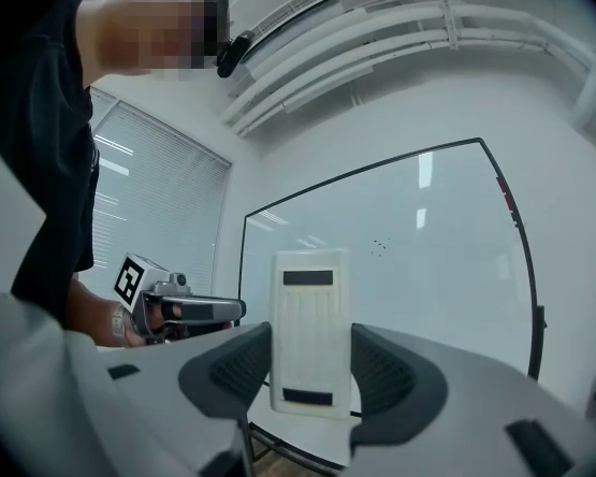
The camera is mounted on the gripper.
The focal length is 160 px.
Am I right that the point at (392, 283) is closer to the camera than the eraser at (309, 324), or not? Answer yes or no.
no
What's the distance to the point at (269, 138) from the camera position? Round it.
Close to 177 cm.
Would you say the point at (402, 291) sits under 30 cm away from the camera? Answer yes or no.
no
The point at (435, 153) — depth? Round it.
Roughly 43 cm from the viewpoint.
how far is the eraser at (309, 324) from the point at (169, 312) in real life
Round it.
It comes to 18 cm.
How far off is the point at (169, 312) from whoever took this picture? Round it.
It's about 16 cm away.
